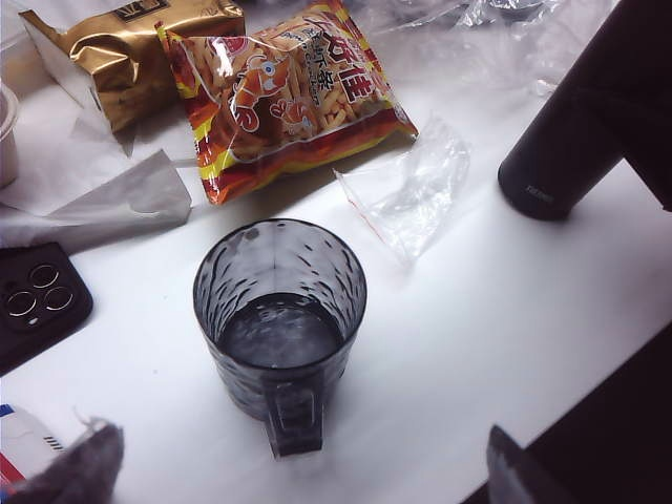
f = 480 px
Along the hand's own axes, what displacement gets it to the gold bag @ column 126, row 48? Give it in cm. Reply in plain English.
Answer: Approximately 14.8 cm to the left, 4.2 cm up and 30.0 cm forward.
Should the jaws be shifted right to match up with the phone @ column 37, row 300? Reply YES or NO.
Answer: NO
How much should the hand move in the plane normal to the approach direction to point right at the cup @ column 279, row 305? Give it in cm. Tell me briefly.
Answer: Shift 3.3 cm to the left and 9.2 cm down.
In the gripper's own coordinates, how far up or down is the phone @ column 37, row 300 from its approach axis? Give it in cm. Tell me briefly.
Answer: Move 8.3 cm down.
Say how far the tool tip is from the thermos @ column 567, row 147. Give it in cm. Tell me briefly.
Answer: 29.0 cm, roughly.
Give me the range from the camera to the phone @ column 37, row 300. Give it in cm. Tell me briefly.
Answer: Roughly 28.5 cm from the viewpoint.
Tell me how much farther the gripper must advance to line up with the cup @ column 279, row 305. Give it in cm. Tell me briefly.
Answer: 17.8 cm more.
